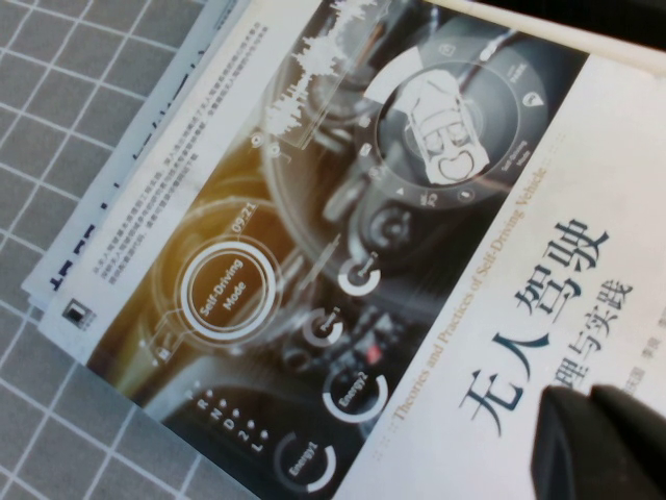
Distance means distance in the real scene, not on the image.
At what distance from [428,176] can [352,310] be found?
0.180 ft

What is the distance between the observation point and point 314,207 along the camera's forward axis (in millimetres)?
232

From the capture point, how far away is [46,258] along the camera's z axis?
33.7 cm

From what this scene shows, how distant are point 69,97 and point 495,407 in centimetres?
35.0

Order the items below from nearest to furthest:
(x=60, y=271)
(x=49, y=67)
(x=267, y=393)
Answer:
(x=267, y=393), (x=60, y=271), (x=49, y=67)

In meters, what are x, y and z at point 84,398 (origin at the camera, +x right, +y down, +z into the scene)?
(-0.135, 0.073, 0.349)

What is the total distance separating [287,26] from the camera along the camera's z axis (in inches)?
10.23

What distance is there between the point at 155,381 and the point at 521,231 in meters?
0.14

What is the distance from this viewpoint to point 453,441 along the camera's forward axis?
0.639ft

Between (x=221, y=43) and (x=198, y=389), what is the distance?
0.14m

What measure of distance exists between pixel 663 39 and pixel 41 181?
349 mm

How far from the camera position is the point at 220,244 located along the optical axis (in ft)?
0.78

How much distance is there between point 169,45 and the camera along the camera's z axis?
408 millimetres

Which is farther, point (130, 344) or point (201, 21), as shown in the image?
point (201, 21)

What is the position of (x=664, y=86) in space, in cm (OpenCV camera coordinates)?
(11.0, -5.9, 21.0)

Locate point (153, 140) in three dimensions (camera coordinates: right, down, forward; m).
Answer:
(-0.075, -0.053, 0.269)

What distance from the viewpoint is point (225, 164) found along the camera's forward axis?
0.815 feet

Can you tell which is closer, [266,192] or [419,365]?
[419,365]

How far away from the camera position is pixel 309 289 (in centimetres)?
22.3

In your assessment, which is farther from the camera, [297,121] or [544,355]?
[297,121]

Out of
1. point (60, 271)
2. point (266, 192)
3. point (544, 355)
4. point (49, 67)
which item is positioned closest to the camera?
point (544, 355)

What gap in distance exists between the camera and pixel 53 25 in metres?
0.44

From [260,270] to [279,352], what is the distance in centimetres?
3.2
